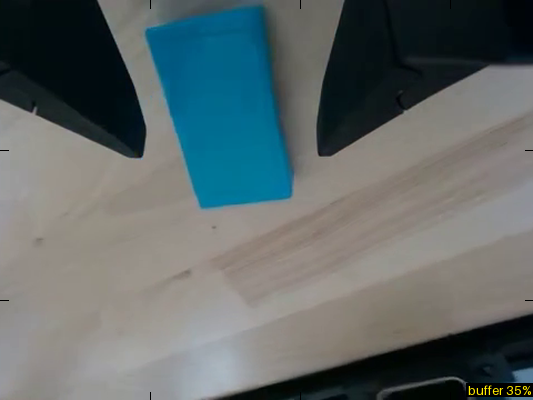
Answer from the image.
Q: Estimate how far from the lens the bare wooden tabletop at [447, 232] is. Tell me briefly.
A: Looks like 0.146 metres.
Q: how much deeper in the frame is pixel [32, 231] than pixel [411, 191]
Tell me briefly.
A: 0.038 metres behind.
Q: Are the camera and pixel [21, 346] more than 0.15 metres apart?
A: Yes
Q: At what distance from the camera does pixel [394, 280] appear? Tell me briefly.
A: 0.162 metres, roughly.
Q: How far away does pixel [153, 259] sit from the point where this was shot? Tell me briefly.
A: Approximately 0.175 metres.
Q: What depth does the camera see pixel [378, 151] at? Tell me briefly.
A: About 0.133 metres from the camera.
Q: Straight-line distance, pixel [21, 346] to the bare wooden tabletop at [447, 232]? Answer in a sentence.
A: That's roughly 0.263 metres.
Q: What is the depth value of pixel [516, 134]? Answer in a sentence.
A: It's roughly 0.123 metres from the lens.
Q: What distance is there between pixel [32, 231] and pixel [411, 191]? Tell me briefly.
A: Somewhere around 0.178 metres.
